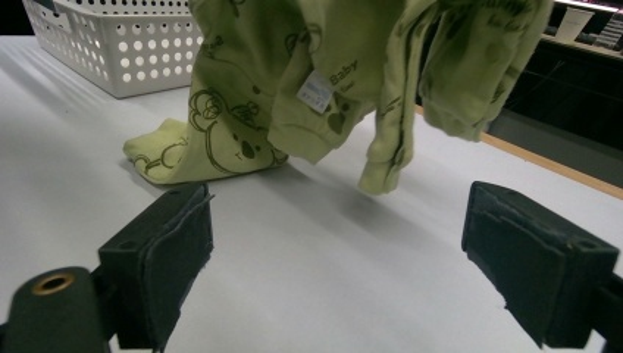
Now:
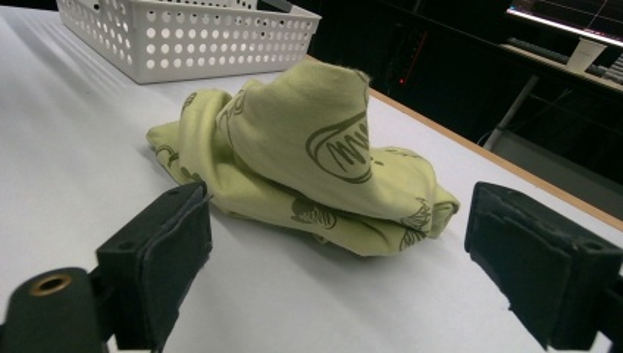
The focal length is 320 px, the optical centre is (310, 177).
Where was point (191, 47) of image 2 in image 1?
[166, 57]
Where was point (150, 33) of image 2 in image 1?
[122, 47]
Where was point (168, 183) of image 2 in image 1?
[146, 192]
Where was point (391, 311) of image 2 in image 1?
[372, 295]
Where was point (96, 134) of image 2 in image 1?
[75, 151]
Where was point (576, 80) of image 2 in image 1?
[568, 50]
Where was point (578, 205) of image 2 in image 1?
[570, 175]
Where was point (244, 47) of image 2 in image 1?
hidden
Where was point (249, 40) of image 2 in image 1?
hidden
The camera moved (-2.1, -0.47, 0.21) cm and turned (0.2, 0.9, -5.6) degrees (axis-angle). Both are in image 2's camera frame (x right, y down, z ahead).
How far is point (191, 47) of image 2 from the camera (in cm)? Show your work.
Same point in image 1: (166, 57)
Lens distortion: small
With the camera's turn undone = (166, 57) rotated by (-0.2, -0.9, 5.6) degrees = (173, 44)
Parallax in x = 173 − 191 = -18 px
Pixels from centre = 173 − 310 = -137 px
Depth = (focal length × move right − pixels from centre × move ahead) / parallax = (320 × (-2.1) − (-137) × 0.21) / (-18) = (-672 − (-28.77)) / (-18) = -643.23 / (-18) = 35.7 cm
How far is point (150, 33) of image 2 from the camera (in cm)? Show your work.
Same point in image 1: (122, 47)
Lens distortion: small
With the camera's turn undone = (122, 47) rotated by (-0.2, -0.9, 5.6) degrees = (129, 29)
Parallax in x = 129 − 150 = -21 px
Pixels from centre = 129 − 310 = -181 px
Depth = (focal length × move right − pixels from centre × move ahead) / parallax = (320 × (-2.1) − (-181) × 0.21) / (-21) = (-672 − (-38.01)) / (-21) = -633.99 / (-21) = 30.2 cm
